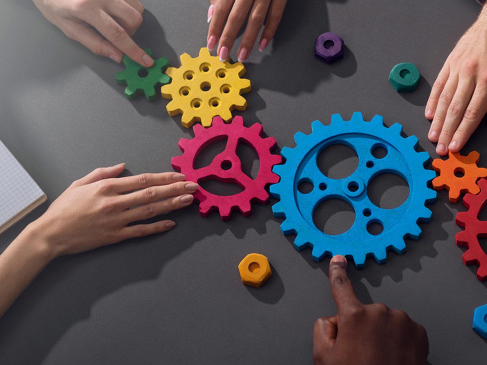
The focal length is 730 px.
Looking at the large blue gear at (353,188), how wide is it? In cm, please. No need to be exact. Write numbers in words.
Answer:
seventeen centimetres
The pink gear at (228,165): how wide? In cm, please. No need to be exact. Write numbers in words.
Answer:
eleven centimetres
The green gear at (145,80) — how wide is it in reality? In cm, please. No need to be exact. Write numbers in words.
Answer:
six centimetres
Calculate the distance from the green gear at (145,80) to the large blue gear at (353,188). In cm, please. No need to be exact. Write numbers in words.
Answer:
twenty-seven centimetres
